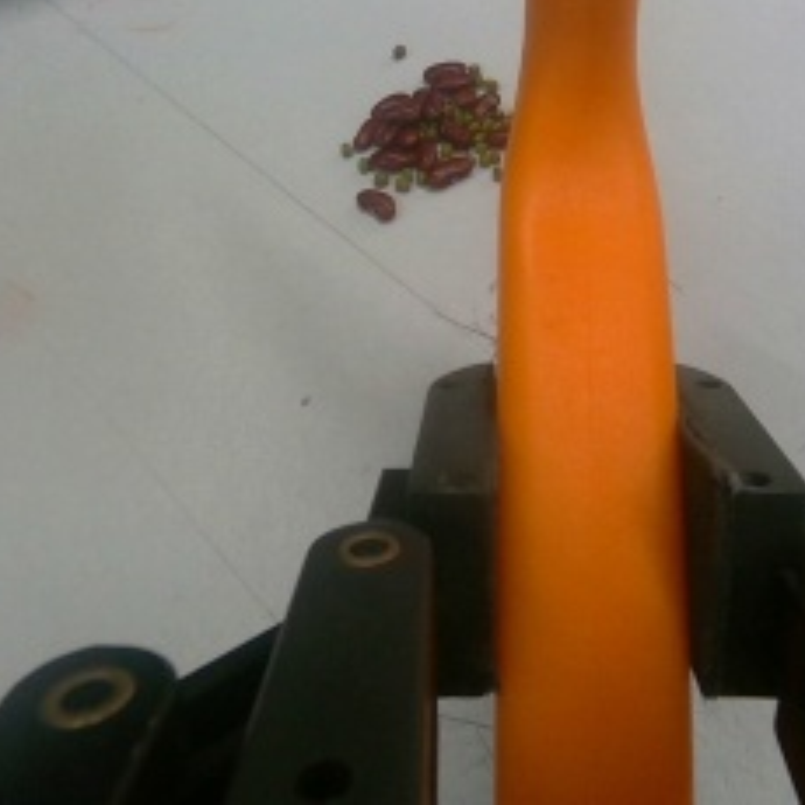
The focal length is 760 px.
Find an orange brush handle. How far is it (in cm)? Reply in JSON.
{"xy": [593, 614], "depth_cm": 8.2}
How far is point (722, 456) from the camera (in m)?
0.081
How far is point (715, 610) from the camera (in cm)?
7.8
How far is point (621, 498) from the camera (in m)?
0.086
